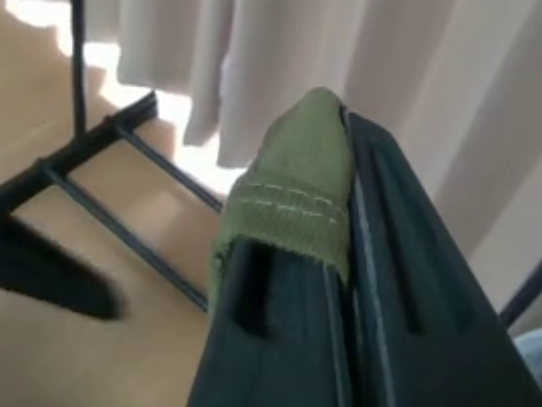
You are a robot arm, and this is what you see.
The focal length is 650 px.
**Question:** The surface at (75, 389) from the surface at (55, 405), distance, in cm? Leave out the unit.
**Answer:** 3.2

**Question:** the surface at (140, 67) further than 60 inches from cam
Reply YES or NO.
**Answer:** NO

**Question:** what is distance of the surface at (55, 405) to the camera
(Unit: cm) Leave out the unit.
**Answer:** 89.4

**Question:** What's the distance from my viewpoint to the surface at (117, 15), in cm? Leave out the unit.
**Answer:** 114.0

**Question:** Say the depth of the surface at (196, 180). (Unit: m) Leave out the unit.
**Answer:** 1.136

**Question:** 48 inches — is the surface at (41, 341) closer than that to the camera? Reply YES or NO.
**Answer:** YES

